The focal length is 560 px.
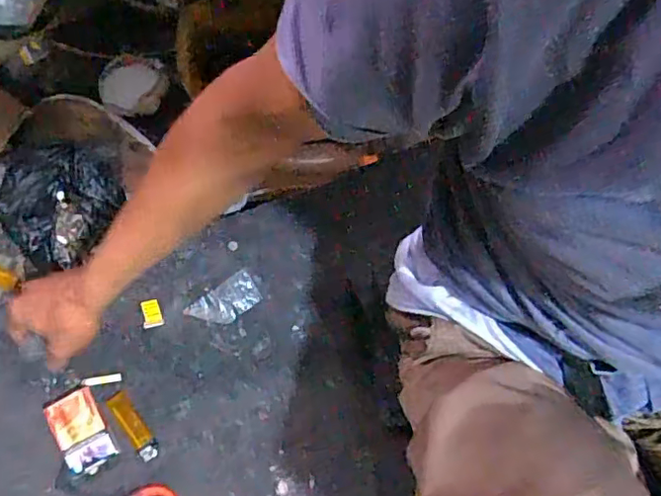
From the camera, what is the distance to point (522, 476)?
0.38 meters

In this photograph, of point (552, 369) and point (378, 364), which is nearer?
point (552, 369)

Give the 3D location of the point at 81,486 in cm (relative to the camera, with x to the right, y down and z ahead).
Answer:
(-27.9, 26.7, 61.7)

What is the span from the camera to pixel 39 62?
2.266ft

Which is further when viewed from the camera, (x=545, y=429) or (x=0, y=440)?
(x=0, y=440)

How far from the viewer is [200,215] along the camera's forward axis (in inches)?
17.46

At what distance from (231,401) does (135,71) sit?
43.2 centimetres

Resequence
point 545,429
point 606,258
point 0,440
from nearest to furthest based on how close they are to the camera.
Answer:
point 606,258
point 545,429
point 0,440

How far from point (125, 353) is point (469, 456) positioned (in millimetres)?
420

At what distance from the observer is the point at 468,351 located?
45.3 centimetres

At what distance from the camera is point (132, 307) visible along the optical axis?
650mm

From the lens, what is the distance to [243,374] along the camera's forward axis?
2.246ft

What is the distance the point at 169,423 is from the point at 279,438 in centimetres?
13.1

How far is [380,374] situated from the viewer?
27.66 inches

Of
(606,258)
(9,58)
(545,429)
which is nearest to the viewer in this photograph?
(606,258)

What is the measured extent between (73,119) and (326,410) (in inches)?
18.85

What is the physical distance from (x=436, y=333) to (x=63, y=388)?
42.9 centimetres

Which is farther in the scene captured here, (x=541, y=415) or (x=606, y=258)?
(x=541, y=415)

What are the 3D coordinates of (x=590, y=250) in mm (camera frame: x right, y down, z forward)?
(114, 1, 253)

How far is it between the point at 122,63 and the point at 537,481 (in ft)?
2.15

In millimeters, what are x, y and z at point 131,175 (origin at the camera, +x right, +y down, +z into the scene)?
(-251, -92, 700)

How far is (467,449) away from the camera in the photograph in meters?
0.41

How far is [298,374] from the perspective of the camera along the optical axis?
0.70 meters
